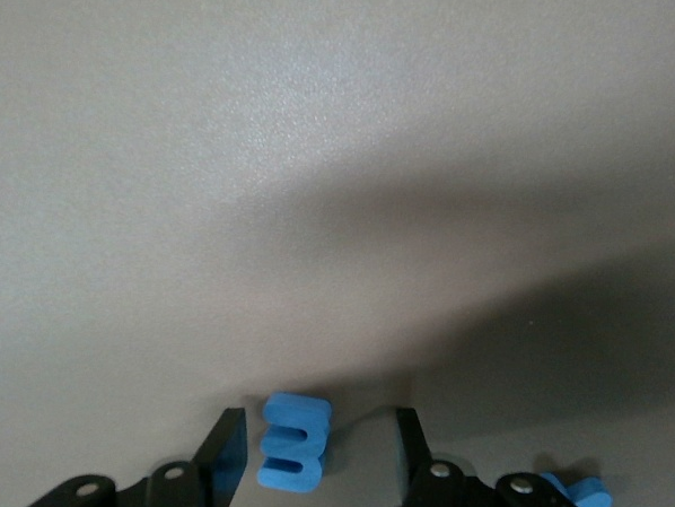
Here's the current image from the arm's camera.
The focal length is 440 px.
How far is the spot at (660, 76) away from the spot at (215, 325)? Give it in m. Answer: Estimated: 0.163 m.
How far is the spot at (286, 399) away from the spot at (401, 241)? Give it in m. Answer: Estimated: 0.071 m.
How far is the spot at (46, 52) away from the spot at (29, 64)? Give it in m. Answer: Estimated: 0.008 m.
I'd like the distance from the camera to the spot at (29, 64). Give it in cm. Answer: The camera is 14.7 cm from the spot at (29, 64).
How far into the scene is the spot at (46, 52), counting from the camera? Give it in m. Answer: It's roughly 0.145 m from the lens.
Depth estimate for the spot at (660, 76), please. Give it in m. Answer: Estimated at 0.126 m.
